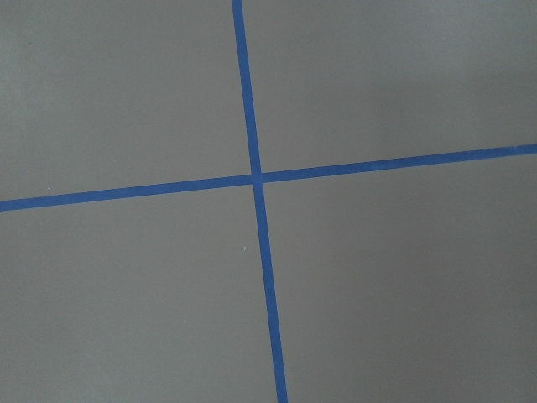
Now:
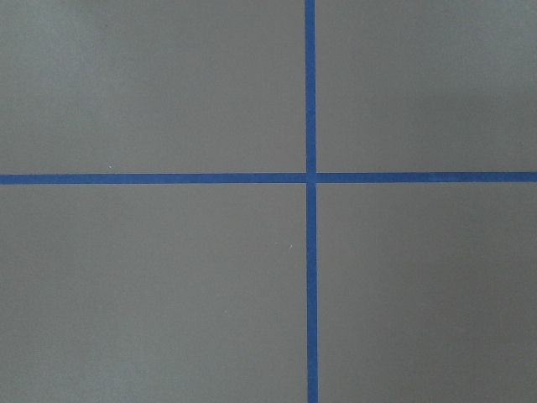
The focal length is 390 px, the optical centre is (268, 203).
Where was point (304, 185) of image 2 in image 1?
[250, 186]
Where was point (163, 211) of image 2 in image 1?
[110, 228]
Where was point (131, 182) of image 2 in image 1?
[73, 202]
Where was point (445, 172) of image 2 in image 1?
[385, 160]
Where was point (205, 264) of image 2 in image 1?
[159, 276]
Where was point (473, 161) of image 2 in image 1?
[410, 146]
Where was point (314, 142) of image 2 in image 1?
[256, 143]
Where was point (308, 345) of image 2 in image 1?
[272, 344]
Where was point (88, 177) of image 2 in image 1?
[27, 202]
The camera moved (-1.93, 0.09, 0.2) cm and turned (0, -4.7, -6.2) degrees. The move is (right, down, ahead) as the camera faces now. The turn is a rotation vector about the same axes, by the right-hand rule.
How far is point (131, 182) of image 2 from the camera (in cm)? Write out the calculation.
In image 1: (73, 202)
Lens distortion: small
Without the rotation = (73, 202) rotated by (0, 4.7, 6.2) degrees = (113, 183)
Shift in x = 113 − 131 = -18 px
Pixels from centre = 113 − 268 = -155 px
Depth = (focal length × move right − pixels from centre × move ahead) ÷ shift = (390 × (-1.93) − (-155) × 0.2) ÷ (-18) = (-752.7 − (-31)) ÷ (-18) = -721.7 ÷ (-18) = 40.1 cm
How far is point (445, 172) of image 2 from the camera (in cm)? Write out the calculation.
In image 1: (385, 160)
Lens distortion: small
Without the rotation = (385, 160) rotated by (0, 4.7, 6.2) degrees = (425, 174)
Shift in x = 425 − 445 = -20 px
Pixels from centre = 425 − 268 = 157 px
Depth = (focal length × move right − pixels from centre × move ahead) ÷ shift = (390 × (-1.93) − 157 × 0.2) ÷ (-20) = (-752.7 − 31.4) ÷ (-20) = -784.1 ÷ (-20) = 39.2 cm
